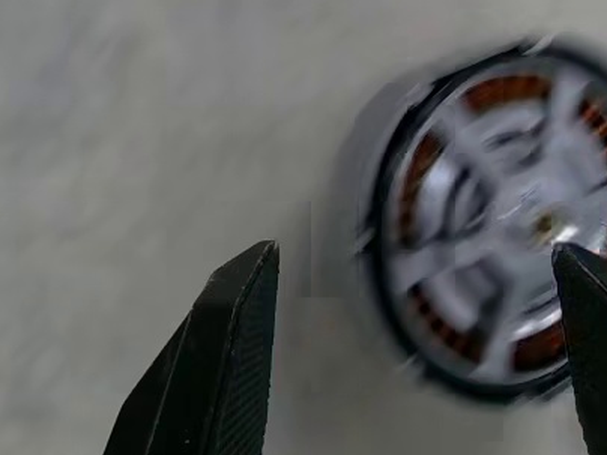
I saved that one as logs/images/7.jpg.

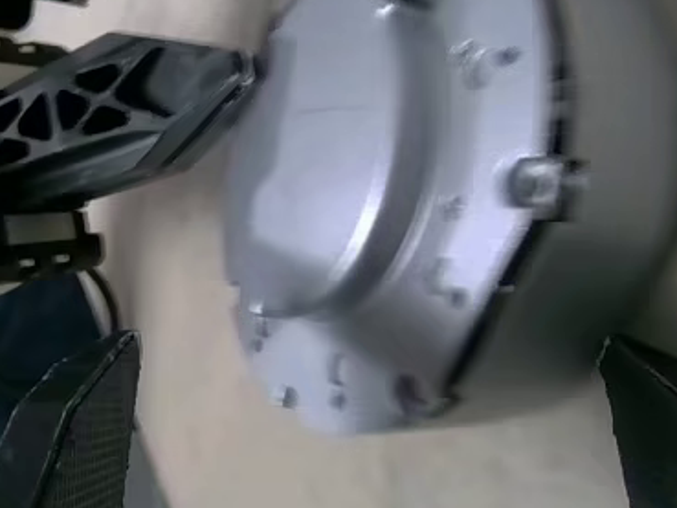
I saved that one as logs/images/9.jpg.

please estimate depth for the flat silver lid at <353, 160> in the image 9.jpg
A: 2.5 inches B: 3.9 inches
B: 3.9 inches
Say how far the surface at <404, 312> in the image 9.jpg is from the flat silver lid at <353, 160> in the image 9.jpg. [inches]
0.9 inches
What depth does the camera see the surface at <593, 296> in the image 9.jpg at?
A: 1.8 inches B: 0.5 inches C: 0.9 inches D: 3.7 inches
D: 3.7 inches
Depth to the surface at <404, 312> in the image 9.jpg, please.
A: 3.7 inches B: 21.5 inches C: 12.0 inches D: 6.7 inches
A: 3.7 inches
